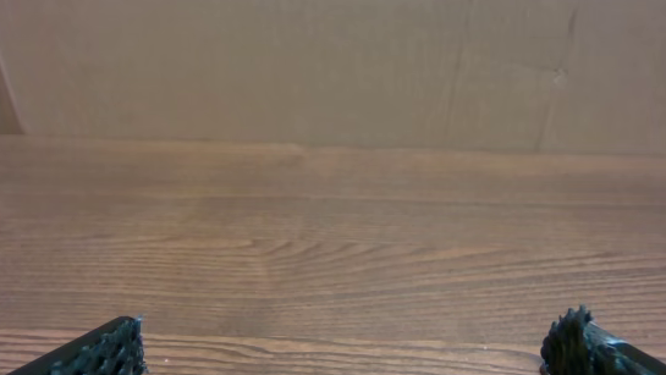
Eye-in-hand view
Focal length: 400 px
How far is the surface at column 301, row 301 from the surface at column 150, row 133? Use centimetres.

43.3

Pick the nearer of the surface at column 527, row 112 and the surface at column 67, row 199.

surface at column 67, row 199

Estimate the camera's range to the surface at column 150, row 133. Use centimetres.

62.6

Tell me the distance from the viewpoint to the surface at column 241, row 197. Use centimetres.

47.5

